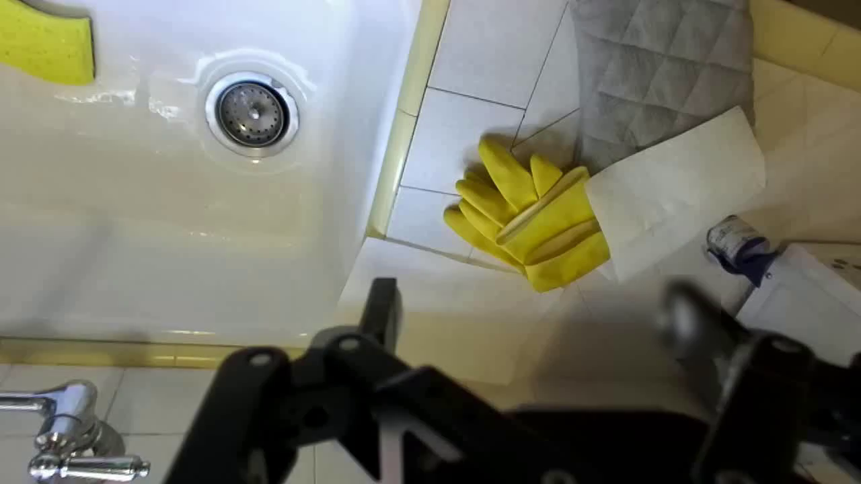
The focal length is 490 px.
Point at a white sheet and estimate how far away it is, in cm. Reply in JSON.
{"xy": [675, 188], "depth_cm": 53.0}
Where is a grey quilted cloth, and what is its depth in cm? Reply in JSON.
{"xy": [662, 73], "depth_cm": 47.5}
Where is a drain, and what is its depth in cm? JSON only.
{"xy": [253, 113], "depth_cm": 63.3}
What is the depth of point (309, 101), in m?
0.636
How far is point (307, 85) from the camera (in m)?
0.624
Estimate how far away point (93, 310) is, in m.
0.573
